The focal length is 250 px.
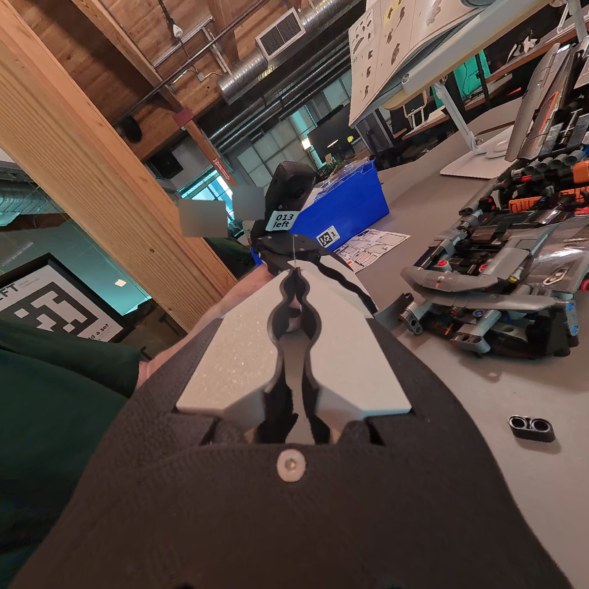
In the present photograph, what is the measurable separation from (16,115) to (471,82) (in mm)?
2837

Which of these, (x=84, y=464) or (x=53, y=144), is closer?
(x=84, y=464)

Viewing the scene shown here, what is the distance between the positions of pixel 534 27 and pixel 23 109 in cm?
272.2

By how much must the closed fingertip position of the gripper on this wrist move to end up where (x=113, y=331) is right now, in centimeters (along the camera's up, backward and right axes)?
(-13.3, -63.1, -57.6)

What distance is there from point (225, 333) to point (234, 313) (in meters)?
0.012

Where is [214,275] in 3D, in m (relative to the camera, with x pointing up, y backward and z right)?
(0.055, -0.697, -0.226)

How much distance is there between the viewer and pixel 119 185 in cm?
57.9

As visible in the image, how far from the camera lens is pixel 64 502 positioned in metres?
0.218

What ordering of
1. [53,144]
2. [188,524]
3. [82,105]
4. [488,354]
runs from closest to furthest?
[188,524] < [488,354] < [53,144] < [82,105]

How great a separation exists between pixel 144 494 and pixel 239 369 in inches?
1.33

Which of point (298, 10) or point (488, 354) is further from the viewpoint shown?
point (298, 10)

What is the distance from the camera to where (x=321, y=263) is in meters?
0.272

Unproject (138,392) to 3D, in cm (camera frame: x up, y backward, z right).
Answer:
(-2.7, -6.7, -4.2)

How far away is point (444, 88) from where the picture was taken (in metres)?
0.402

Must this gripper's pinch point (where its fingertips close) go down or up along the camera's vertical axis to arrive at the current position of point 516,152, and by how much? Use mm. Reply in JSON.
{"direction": "up", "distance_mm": 116}

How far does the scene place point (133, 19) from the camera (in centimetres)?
289.1

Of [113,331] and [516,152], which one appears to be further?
[113,331]

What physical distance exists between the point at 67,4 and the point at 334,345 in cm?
419.0

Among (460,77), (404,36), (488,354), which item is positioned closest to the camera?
(488,354)

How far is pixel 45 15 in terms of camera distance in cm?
232.8

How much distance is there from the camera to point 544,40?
1490mm

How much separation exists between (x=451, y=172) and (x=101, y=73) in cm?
470.9

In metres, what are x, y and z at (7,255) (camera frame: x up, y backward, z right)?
(0.411, -2.594, -3.012)

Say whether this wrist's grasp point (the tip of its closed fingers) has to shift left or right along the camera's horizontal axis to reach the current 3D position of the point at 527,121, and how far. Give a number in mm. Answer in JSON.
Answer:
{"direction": "right", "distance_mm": 216}

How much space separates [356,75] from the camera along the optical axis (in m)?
0.505

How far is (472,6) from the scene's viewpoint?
0.975ft

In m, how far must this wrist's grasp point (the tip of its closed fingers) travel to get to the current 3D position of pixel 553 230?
0.155
